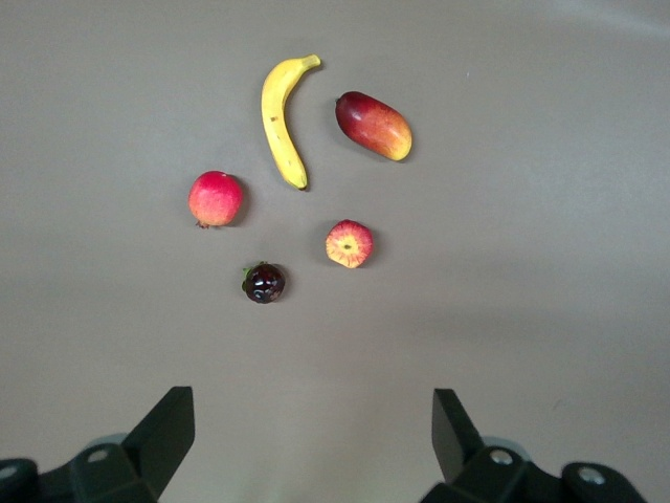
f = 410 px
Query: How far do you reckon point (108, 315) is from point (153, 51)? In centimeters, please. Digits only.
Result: 42.7
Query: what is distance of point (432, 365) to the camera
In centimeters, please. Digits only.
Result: 64.6
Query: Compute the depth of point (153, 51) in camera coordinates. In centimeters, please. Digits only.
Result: 61.0
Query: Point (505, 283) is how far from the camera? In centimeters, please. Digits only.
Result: 62.0
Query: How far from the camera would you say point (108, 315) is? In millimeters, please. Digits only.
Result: 673
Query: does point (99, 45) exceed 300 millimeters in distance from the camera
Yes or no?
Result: Yes.
